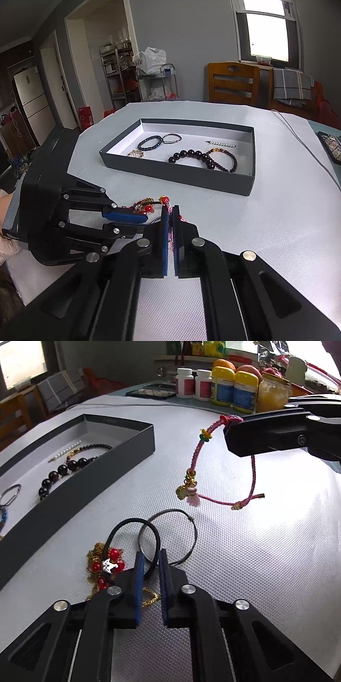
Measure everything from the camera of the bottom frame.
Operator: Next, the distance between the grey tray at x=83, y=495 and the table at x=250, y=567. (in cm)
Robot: Around 16.7 centimetres, point to point.
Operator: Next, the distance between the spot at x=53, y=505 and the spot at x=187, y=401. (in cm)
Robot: Around 42.1 centimetres, point to point.
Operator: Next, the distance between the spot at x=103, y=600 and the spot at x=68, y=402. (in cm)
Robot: Around 120.3 centimetres, point to point.
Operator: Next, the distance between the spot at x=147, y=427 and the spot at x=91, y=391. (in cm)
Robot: Around 108.2 centimetres, point to point.
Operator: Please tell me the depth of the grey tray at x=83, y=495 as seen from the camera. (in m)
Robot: Roughly 0.158 metres.
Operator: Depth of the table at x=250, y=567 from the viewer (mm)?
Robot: Roughly 128 millimetres from the viewpoint.
